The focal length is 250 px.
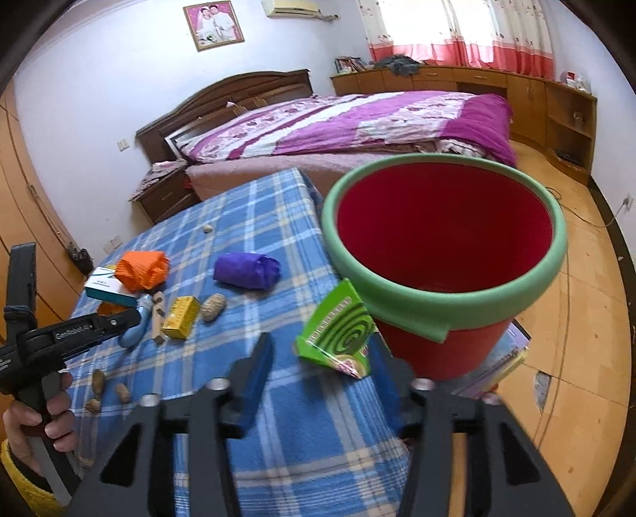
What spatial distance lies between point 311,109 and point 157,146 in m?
1.319

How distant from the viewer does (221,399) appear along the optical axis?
0.228 feet

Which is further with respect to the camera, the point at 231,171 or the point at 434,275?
the point at 231,171

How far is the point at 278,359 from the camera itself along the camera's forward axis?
16.6 centimetres

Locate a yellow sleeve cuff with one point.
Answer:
(24, 483)

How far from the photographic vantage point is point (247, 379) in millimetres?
79

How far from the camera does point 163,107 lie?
54.54 inches

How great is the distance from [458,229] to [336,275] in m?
0.227

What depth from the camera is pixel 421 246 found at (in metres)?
0.356

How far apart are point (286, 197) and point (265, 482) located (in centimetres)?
34.9

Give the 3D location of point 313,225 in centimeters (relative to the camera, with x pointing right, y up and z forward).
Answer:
(-0.6, 5.8, 27.6)

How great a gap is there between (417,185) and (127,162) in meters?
2.147

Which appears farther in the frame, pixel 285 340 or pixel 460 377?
pixel 460 377

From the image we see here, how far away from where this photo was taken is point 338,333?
14.8cm

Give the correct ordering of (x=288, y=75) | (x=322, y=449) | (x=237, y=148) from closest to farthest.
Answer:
(x=322, y=449), (x=237, y=148), (x=288, y=75)

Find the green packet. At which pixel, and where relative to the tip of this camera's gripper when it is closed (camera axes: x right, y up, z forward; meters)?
(338, 334), offset (0.011, 0.001, 0.018)

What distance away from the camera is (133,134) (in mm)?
1295

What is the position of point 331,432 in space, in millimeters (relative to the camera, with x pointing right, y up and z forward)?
(7, -90, 120)

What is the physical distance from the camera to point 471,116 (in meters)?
0.619
